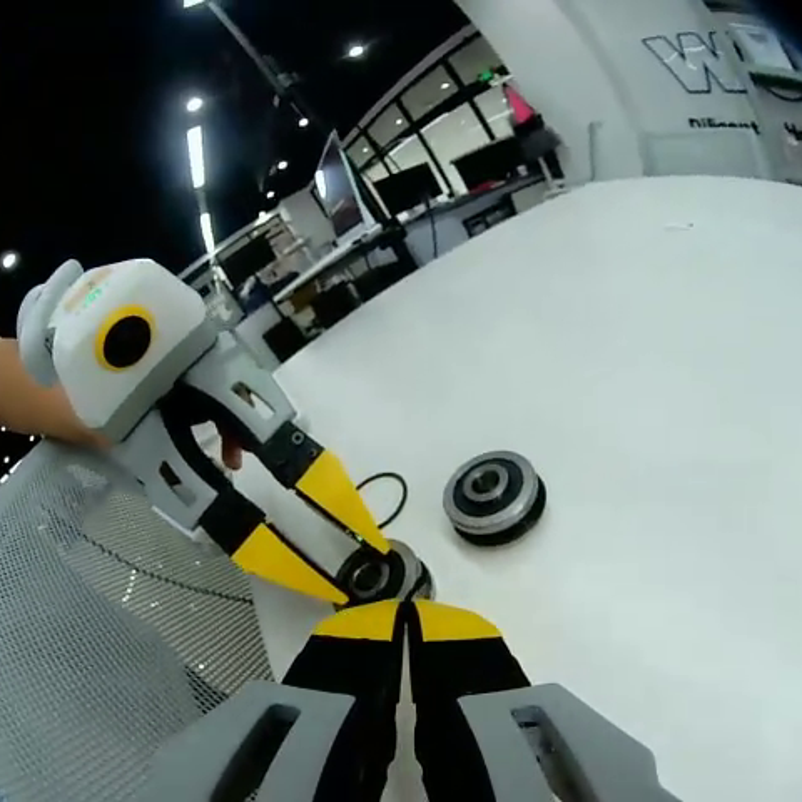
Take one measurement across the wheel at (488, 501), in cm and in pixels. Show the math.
Real size ≈ 4.1 cm
Opposite edges: (453, 525), (536, 470)
Apparent size = √((536 - 453)² + (525 - 470)²) = 100 px
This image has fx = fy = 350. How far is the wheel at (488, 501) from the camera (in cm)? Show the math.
Distance = focal length · real size / apparent size = 350 · 4.1 / 100 = 14.3 cm
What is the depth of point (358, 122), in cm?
304.3
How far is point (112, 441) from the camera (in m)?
0.105
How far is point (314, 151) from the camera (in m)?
3.301
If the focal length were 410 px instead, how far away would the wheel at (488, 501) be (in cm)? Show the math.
Distance = focal length · real size / apparent size = 410 · 4.1 / 100 = 16.8 cm
